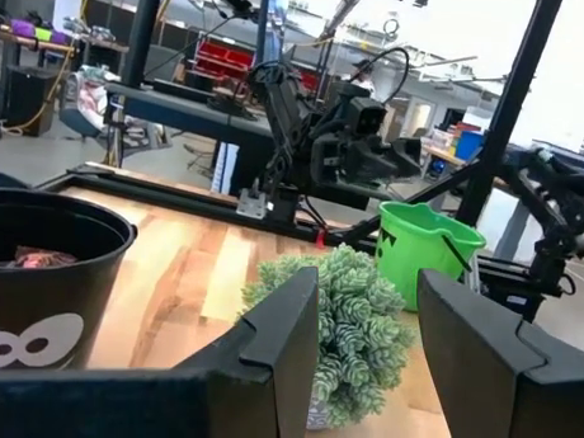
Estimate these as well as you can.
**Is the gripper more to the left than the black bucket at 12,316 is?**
No

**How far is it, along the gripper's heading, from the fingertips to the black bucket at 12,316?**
4.5 inches

